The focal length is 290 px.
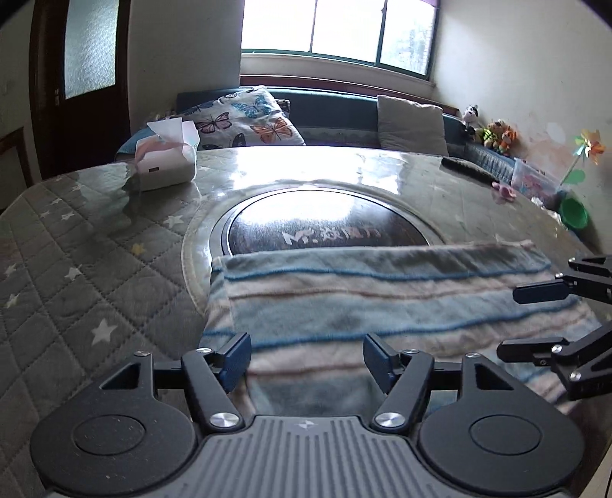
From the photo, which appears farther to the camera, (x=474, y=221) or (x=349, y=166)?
(x=349, y=166)

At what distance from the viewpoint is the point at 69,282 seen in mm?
207

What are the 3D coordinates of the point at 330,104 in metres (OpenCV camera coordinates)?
(0.156, -1.114, 1.702)

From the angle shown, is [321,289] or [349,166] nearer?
[321,289]

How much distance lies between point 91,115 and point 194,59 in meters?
0.88

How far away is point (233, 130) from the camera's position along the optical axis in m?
1.32

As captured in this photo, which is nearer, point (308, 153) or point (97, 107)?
point (308, 153)

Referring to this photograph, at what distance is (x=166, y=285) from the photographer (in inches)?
8.79

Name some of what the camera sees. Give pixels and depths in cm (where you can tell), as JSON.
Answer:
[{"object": "window", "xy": [337, 30]}, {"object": "round dark inset", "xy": [328, 226], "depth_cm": 32.3}, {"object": "tabletop", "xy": [77, 249], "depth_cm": 24.5}]

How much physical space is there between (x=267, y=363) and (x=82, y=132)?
2349 mm

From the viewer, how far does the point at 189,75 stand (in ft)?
4.68

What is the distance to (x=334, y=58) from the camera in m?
2.17

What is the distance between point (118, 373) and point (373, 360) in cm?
10.5

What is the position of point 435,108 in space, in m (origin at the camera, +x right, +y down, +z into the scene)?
(0.986, -1.235, 1.787)

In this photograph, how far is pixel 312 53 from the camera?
2.10 meters

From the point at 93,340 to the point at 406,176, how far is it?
1.744 ft

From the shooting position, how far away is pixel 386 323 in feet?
0.65

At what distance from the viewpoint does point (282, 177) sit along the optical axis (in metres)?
0.42
